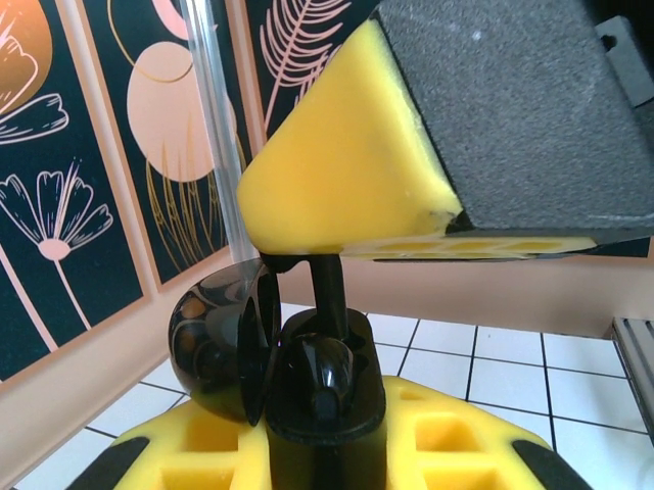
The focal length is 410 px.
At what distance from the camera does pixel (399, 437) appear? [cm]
6.6 cm, roughly.
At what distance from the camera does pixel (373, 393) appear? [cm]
6.9 cm, roughly.
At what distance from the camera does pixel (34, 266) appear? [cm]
53.6 cm, roughly.
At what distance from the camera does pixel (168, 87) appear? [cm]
73.1 cm, roughly.
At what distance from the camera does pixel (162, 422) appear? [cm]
6.8 cm, roughly.
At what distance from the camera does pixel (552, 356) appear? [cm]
60.3 cm, roughly.
